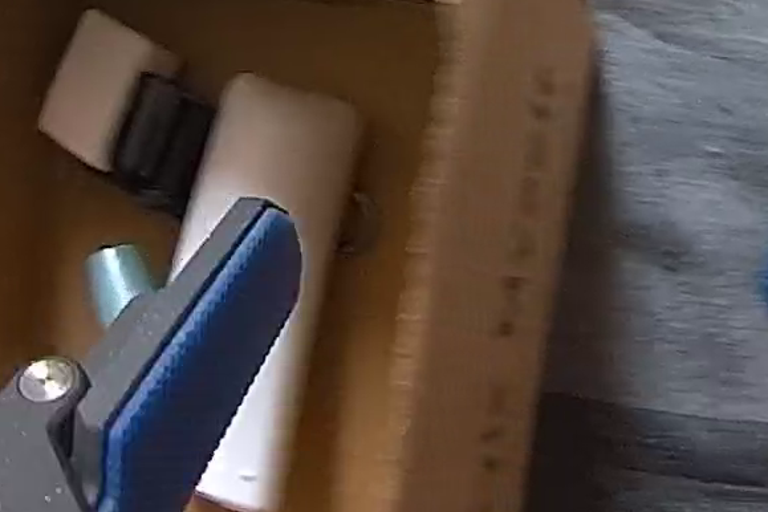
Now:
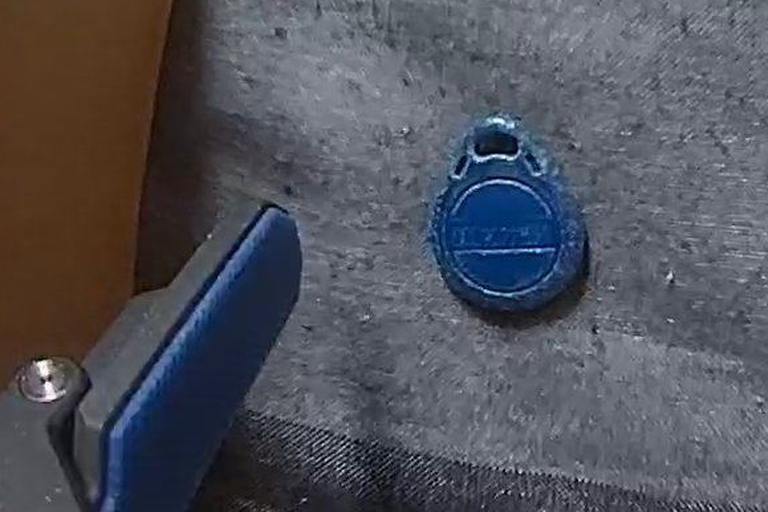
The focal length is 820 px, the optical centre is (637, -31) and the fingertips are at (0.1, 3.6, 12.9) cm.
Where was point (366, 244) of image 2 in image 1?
[726, 296]
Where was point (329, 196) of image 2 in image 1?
[700, 270]
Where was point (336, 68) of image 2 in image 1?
[701, 192]
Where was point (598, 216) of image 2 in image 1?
out of view
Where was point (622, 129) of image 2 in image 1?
out of view
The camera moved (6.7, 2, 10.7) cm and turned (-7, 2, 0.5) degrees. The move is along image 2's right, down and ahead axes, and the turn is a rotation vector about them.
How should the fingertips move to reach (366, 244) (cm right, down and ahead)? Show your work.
Match in image 1: (726, 296)
Lens distortion: too large to triangulate
Depth by eye ≈ 13.5 cm
Right of the camera ≈ -4.8 cm
Down from the camera ≈ 4.9 cm
Offset = (right, down, depth) - fingertips = (-4.8, 4.9, 13.5) - (0.1, 3.6, 12.9) = (-4.9, 1.3, 0.6) cm
Would closing now pinch that exact spot? maybe
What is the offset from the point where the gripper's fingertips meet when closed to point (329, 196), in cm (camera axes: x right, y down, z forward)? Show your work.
Match in image 1: (700, 270)
Lens distortion: too large to triangulate
Depth by eye ≈ 13.7 cm
Right of the camera ≈ -5.6 cm
Down from the camera ≈ 4.1 cm
Offset = (right, down, depth) - fingertips = (-5.6, 4.1, 13.7) - (0.1, 3.6, 12.9) = (-5.7, 0.5, 0.8) cm
Would closing now pinch that exact spot? no
